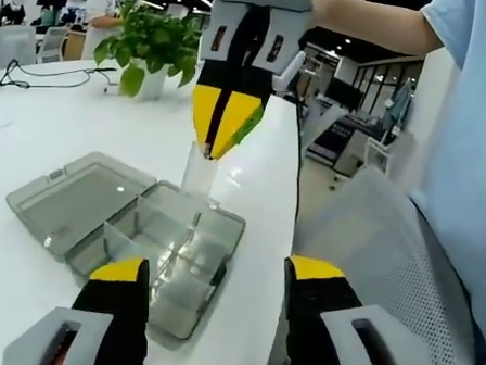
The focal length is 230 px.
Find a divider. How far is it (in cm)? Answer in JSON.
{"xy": [200, 175], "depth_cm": 15.6}
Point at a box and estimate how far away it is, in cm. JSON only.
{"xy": [74, 205], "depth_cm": 21.4}
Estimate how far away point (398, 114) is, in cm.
201.1
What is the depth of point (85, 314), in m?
0.056
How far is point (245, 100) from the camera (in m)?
0.141
